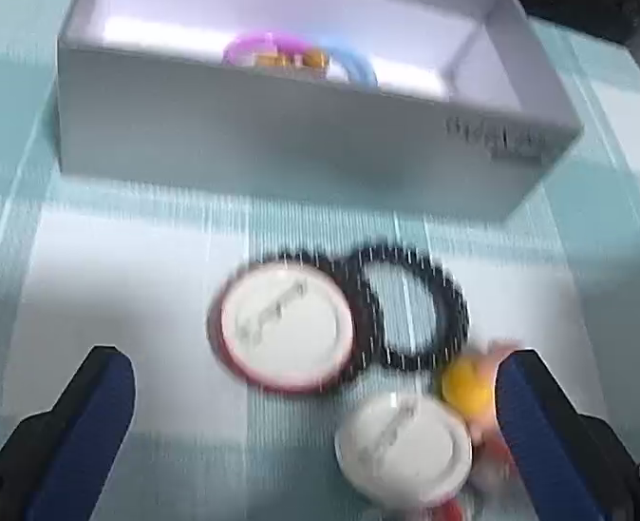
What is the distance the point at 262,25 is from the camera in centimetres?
25.0

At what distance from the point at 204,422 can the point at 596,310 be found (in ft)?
0.562

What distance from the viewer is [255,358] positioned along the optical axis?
16.9 centimetres

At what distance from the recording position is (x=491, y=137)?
0.193 metres

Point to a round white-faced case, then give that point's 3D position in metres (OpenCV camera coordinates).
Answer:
(282,325), at (-0.011, 0.020, 0.177)

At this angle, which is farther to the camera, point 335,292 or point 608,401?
point 608,401

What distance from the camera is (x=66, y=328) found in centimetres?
16.7

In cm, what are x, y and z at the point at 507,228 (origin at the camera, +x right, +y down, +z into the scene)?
(8.2, -1.3, 24.6)

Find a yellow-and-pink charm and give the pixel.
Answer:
[472,382]

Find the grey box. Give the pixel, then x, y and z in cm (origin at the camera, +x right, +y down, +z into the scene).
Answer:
(313, 125), at (-0.2, -4.2, 18.2)

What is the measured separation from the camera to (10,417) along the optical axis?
147 mm

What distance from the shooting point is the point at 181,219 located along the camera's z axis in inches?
7.90

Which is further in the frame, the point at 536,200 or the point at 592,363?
the point at 536,200

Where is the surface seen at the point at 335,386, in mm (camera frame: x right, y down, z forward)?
(5, 39, 177)

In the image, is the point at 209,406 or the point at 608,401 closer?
the point at 209,406

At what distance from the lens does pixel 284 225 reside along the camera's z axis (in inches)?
8.37

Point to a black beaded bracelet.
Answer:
(413,306)

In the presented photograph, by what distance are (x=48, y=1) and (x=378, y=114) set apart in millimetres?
173

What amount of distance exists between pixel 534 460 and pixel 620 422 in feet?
0.484

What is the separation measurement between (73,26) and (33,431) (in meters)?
0.126

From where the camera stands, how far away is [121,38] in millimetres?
236
